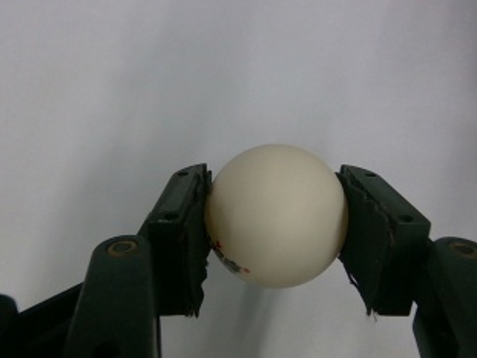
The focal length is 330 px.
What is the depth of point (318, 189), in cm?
7.3
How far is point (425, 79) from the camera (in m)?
0.163
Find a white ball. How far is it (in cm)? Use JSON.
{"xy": [275, 211], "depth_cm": 7.0}
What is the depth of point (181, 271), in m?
0.069
